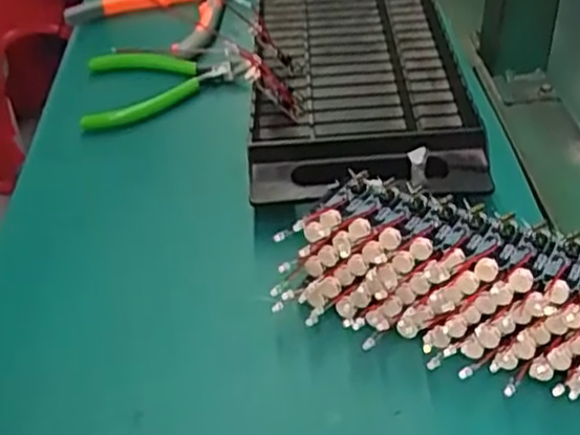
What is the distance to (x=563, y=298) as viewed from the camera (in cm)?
31.2

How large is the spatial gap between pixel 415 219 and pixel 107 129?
0.24 metres

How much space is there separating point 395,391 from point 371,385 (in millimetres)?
13

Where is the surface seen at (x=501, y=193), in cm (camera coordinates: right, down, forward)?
(11.4, -1.3, 40.2)

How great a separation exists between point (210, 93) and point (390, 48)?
0.425ft

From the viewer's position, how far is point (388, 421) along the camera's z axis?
0.32 m

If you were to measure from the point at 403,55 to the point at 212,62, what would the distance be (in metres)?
0.13

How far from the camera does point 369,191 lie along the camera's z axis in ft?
1.24

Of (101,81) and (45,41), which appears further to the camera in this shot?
(45,41)

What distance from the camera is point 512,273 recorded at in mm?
320

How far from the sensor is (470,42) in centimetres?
54.1

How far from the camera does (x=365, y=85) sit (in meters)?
0.51

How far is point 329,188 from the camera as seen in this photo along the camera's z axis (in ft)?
1.29

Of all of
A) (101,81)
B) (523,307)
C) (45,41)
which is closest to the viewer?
(523,307)

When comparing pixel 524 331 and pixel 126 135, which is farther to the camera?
pixel 126 135

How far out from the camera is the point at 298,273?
14.55 inches

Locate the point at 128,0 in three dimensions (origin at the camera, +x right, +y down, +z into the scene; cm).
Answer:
(-12.7, -17.1, 60.4)

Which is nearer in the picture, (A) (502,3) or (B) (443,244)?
(B) (443,244)

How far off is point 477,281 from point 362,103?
0.20m

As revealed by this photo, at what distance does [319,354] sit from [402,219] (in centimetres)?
7.4

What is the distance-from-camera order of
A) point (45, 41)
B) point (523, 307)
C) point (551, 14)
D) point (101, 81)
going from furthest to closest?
point (45, 41), point (101, 81), point (551, 14), point (523, 307)

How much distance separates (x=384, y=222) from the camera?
35.6 cm

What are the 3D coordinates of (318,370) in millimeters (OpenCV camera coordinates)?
(13, 70, 347)
